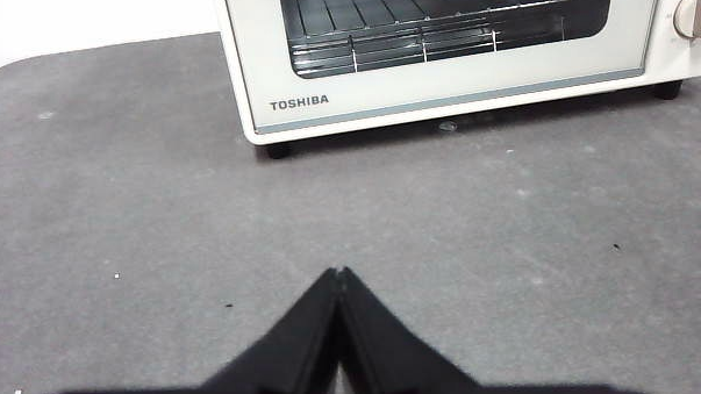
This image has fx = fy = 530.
Q: Tell me if the oven is further right than the fingers. (Y/N)
A: Y.
Q: Give the depth of the oven relative to the camera.
A: 14.3 inches.
Q: Relative to the claw's center line in the wrist camera, how far up or down is the oven?
A: 1.6 inches up.
